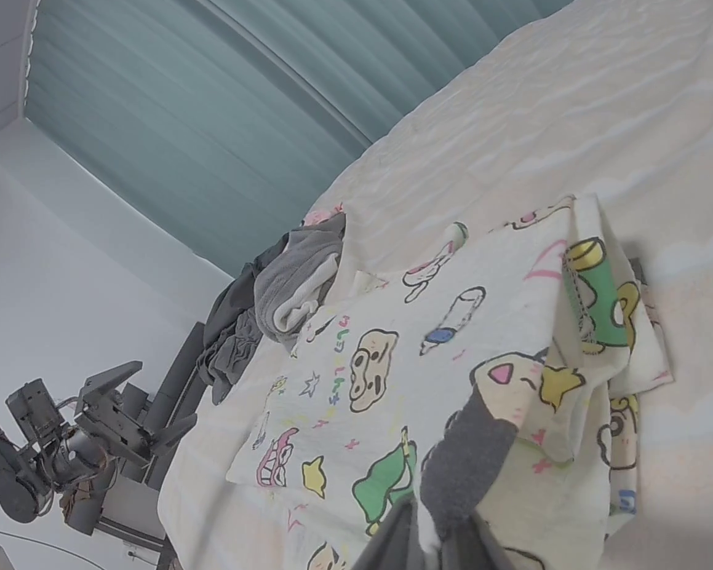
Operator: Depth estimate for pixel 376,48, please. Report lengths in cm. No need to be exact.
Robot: The camera is 126 cm from pixel 376,48.
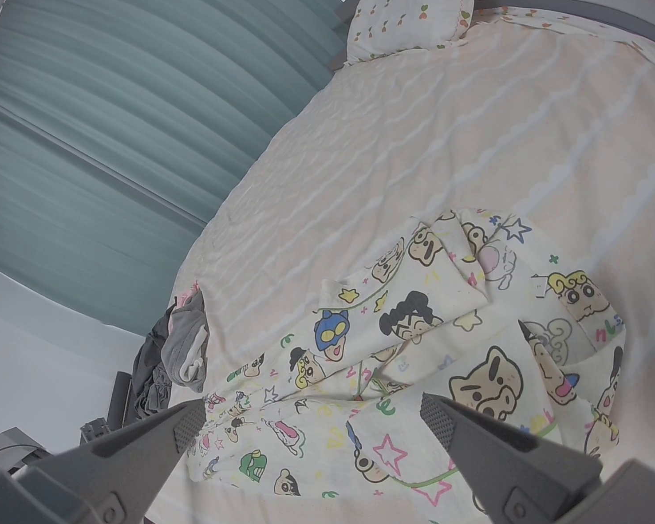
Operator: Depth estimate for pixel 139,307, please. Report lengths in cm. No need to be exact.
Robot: The camera is 176 cm from pixel 139,307.
